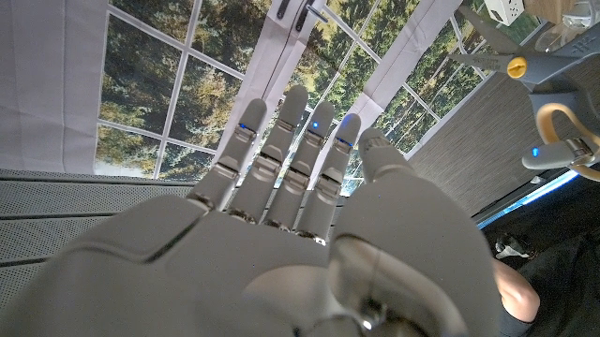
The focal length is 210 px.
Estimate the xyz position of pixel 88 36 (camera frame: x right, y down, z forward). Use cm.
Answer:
(-36.6, -22.0, 35.5)

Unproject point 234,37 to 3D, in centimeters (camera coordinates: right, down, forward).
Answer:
(-14.0, -25.9, 42.3)

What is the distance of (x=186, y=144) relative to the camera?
519 millimetres

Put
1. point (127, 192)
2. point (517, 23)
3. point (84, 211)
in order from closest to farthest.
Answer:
point (517, 23)
point (84, 211)
point (127, 192)

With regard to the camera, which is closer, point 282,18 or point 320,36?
point 282,18

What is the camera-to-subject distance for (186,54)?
0.412 metres

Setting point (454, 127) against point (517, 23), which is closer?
point (517, 23)

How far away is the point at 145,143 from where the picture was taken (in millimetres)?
484

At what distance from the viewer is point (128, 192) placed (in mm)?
1196

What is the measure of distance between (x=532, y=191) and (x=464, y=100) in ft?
3.384

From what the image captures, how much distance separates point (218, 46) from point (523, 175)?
6.426ft

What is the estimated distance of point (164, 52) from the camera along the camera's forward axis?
0.399 m

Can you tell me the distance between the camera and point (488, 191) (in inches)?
60.57

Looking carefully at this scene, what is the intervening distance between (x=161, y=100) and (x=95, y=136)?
0.155 meters

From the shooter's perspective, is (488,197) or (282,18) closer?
(282,18)

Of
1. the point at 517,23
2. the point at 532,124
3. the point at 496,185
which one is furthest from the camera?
the point at 496,185

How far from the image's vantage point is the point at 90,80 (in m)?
0.389

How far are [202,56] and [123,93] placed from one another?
0.169 meters

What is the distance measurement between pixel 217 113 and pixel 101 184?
1.128 m

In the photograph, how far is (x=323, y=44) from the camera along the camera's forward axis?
1.625 ft

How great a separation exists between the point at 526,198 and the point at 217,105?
6.329 feet

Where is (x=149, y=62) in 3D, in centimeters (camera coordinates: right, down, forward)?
(-29.7, -20.2, 40.1)

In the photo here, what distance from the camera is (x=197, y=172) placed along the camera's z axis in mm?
575
